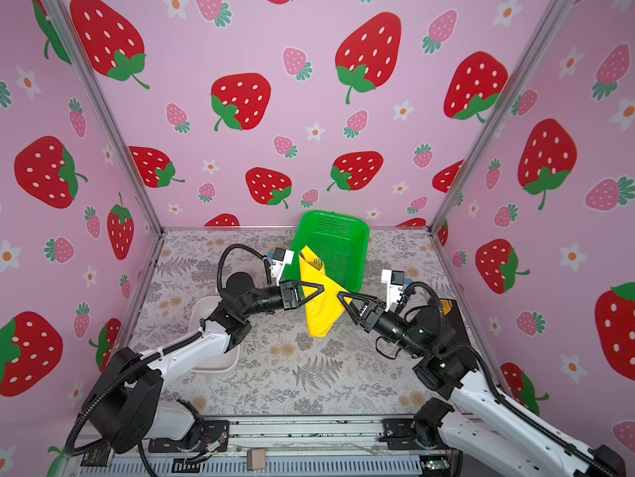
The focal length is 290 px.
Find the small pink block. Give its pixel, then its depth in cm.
(255, 458), 70.1 cm
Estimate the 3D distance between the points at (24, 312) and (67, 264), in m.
0.159
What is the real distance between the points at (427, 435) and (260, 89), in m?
1.002
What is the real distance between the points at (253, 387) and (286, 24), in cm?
98.1
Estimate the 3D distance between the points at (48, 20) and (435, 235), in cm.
144.7
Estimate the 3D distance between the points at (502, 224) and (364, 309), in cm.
60.5
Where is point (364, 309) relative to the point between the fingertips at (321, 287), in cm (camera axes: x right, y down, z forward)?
8.5, 4.0, -6.2
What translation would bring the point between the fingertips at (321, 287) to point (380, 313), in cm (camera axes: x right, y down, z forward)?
11.0, 4.2, -8.9
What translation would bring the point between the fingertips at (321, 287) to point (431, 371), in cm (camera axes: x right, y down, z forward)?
19.2, 14.6, -13.2
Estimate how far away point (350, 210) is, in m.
1.215
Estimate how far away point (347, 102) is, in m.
0.895
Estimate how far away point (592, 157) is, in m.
0.668
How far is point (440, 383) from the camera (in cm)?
55.1
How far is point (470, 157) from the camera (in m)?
1.004
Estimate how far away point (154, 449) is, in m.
0.729
